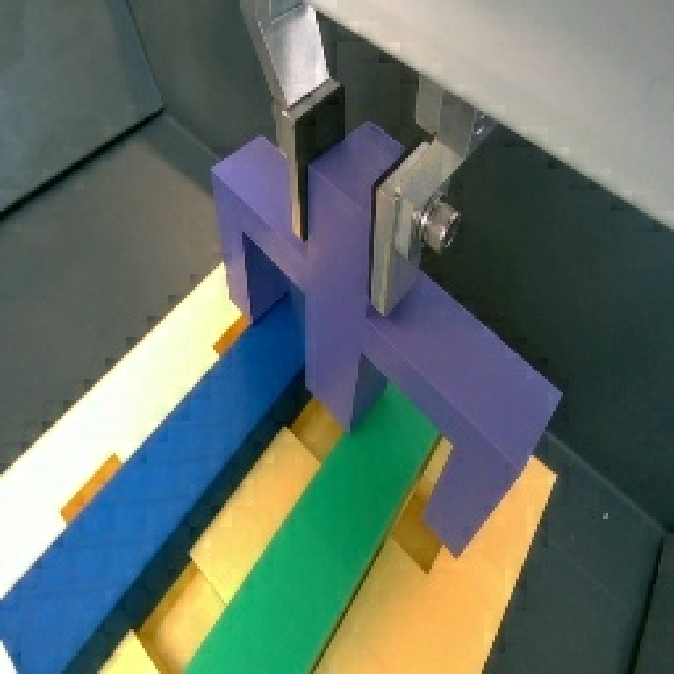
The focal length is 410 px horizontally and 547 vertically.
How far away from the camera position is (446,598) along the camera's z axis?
19.6 centimetres

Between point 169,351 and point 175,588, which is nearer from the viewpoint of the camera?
point 175,588

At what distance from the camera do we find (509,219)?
0.265 meters

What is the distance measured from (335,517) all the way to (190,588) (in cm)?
9.2

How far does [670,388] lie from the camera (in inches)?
9.48

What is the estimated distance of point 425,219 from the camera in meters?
0.111

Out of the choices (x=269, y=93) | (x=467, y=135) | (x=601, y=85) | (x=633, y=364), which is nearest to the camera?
(x=601, y=85)

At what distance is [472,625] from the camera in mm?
192

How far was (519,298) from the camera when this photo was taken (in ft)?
0.920

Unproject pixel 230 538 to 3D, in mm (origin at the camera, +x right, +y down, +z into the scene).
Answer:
(-50, 76, 205)

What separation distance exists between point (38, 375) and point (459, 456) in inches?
12.13

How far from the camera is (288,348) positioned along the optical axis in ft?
0.740

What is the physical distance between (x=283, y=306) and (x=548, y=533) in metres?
0.205

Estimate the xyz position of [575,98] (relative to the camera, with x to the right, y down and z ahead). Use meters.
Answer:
(0.038, -0.028, 0.063)

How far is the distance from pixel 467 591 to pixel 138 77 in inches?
18.57

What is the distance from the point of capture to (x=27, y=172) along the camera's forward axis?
383 mm

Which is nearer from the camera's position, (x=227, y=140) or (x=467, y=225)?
(x=467, y=225)

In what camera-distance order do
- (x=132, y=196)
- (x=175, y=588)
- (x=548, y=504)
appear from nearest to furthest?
(x=175, y=588)
(x=548, y=504)
(x=132, y=196)

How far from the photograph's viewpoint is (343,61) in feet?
0.962

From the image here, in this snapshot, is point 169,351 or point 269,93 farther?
point 269,93

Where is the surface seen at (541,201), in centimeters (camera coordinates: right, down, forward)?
(12.9, -6.2, 24.9)

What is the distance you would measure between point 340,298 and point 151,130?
0.383 metres

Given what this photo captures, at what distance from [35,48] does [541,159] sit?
1.470 ft
